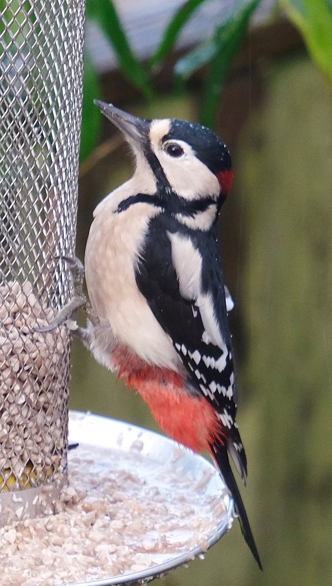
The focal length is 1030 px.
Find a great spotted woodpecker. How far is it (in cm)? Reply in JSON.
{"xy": [168, 287], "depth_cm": 45.8}
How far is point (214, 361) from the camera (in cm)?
47.6
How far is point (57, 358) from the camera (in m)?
0.44
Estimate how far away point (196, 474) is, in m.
0.46
